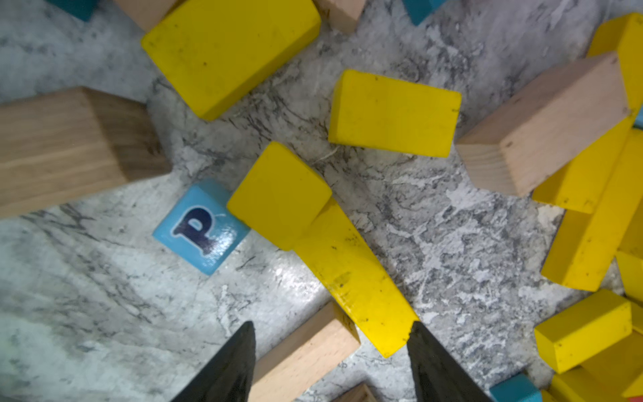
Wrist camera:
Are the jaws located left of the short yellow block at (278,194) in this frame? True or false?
False
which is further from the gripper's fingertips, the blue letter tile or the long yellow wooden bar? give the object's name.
The blue letter tile
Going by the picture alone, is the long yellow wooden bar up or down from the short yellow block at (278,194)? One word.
Down
